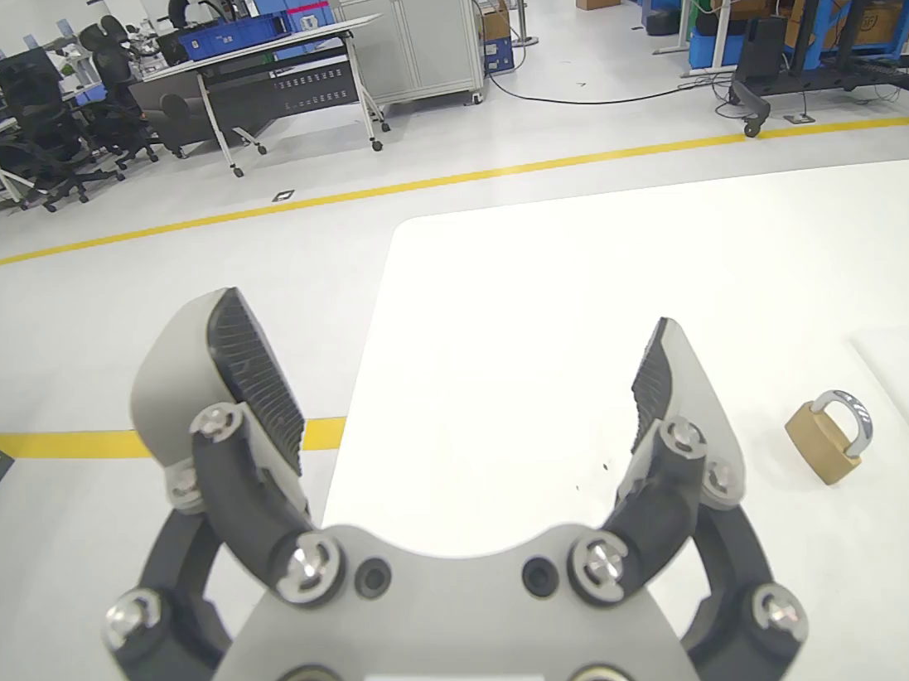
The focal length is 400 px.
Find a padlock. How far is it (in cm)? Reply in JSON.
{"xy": [822, 440], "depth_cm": 23.8}
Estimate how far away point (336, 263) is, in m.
1.724
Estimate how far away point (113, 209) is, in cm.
272.6
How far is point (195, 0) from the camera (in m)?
2.589
